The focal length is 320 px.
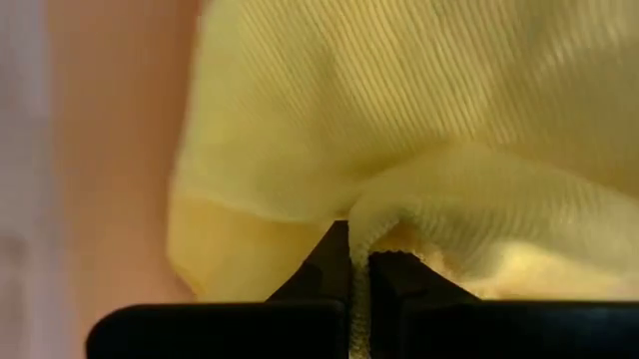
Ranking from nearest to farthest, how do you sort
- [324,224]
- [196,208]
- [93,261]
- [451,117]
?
[451,117]
[324,224]
[196,208]
[93,261]

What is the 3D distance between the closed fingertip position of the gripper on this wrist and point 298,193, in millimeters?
40

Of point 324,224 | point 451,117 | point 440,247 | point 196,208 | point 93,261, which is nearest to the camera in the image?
point 440,247

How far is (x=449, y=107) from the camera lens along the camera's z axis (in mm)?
116

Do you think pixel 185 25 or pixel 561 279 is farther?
pixel 185 25

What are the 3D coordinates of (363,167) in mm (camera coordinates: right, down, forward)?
(15, -6, 129)

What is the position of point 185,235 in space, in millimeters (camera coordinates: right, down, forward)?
(-73, 28, 169)

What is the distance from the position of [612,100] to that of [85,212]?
0.248m

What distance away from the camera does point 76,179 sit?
0.176 meters

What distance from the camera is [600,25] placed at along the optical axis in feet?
0.342

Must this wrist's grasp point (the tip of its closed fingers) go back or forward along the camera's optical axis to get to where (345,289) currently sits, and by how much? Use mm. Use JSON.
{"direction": "back", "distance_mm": 45}

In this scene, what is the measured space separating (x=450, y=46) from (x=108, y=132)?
0.560ft

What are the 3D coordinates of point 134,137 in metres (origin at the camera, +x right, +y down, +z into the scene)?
(-0.102, -0.023, 0.171)

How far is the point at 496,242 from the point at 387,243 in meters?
0.036

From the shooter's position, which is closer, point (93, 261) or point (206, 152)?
point (206, 152)

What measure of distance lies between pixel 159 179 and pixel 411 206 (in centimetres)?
14.2

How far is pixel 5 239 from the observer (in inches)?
7.17

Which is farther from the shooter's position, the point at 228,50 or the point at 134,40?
the point at 134,40

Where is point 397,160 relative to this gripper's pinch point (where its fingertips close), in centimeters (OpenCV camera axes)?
(1.7, -2.7, 1.5)

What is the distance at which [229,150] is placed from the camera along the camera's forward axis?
14.3cm

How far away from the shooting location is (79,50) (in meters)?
0.164

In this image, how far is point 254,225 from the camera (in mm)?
152

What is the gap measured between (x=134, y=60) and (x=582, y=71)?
7.67 inches

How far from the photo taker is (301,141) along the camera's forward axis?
0.438ft

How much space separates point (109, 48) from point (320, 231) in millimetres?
142

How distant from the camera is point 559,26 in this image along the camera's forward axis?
0.105 metres

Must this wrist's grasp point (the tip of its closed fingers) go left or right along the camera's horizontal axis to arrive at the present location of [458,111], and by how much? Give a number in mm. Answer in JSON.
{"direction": "right", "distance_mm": 37}
